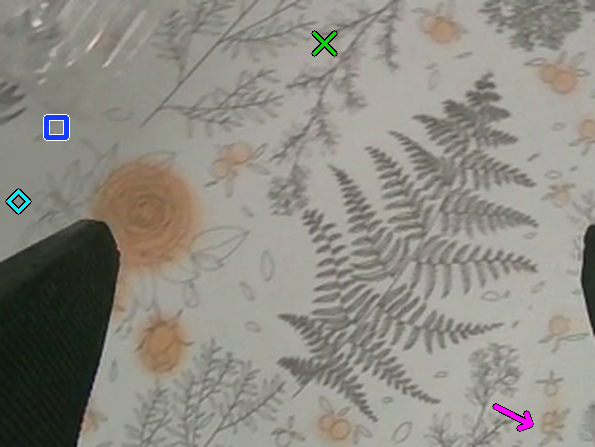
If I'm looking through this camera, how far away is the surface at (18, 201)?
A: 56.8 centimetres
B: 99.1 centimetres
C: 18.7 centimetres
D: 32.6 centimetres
D: 32.6 centimetres
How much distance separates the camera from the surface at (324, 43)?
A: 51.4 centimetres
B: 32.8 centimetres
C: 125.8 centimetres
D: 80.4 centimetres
B: 32.8 centimetres
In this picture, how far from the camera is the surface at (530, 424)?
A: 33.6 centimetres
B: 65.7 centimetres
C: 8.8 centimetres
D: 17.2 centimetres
A: 33.6 centimetres
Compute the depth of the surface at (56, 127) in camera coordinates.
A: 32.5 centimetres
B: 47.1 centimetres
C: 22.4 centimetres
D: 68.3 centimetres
A: 32.5 centimetres
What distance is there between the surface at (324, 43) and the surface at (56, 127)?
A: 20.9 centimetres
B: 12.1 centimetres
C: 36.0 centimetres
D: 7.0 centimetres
B: 12.1 centimetres
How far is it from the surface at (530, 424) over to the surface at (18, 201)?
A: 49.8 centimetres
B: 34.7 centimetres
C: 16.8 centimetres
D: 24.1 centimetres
D: 24.1 centimetres
